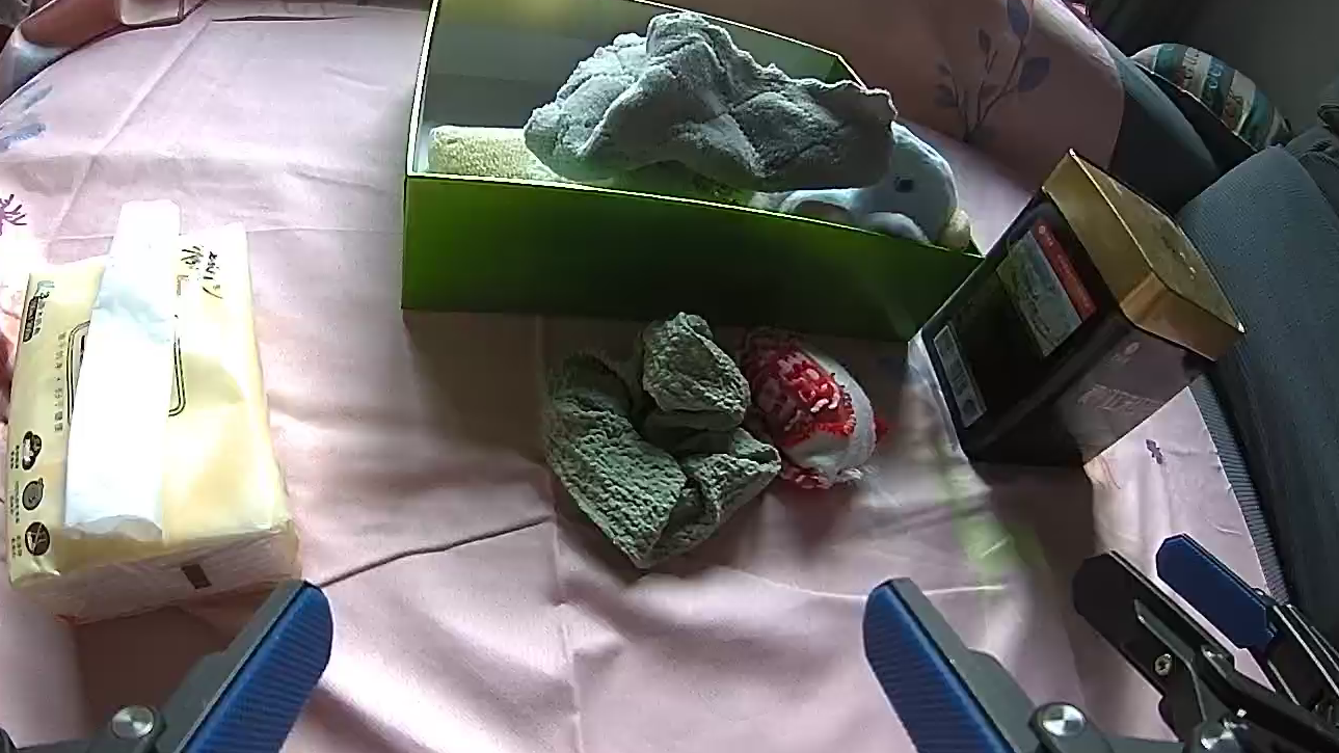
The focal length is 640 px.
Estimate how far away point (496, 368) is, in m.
0.249
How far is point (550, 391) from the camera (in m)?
0.232
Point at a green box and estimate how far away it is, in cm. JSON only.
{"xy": [484, 242], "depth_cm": 22.7}
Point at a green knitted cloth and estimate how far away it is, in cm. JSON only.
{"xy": [651, 449], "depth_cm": 22.3}
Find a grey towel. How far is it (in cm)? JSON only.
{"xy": [686, 97], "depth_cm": 21.9}
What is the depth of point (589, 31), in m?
0.340
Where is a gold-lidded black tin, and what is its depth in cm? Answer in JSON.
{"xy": [1090, 313], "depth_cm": 21.8}
